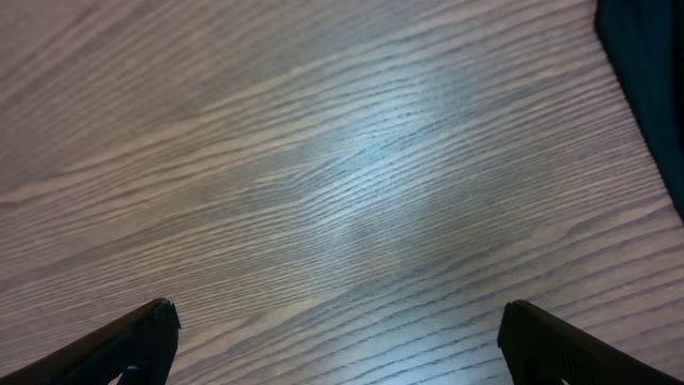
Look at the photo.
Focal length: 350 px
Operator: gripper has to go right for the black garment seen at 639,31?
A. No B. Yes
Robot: B. Yes
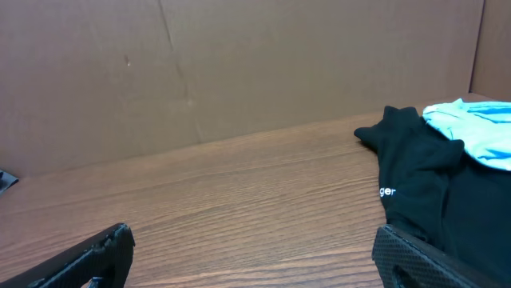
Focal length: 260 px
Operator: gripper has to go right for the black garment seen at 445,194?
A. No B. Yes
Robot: B. Yes
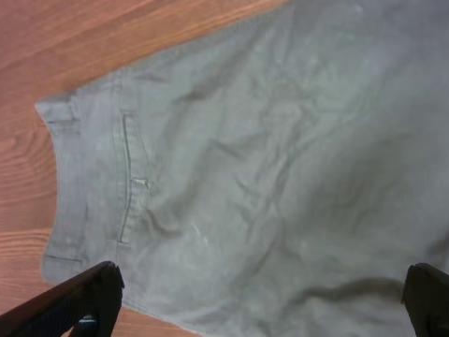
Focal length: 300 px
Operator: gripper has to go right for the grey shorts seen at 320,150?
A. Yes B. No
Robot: A. Yes
